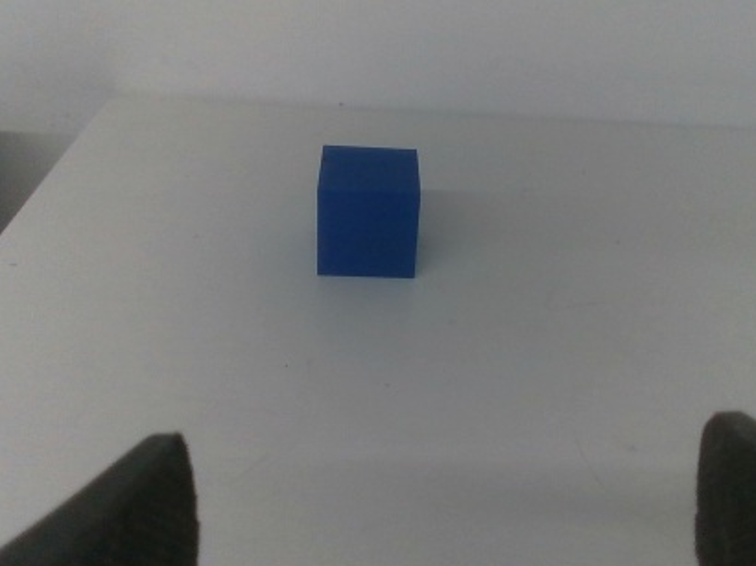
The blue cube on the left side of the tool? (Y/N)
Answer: Y.
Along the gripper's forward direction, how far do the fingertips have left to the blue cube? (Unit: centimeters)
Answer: Around 29.7 cm.
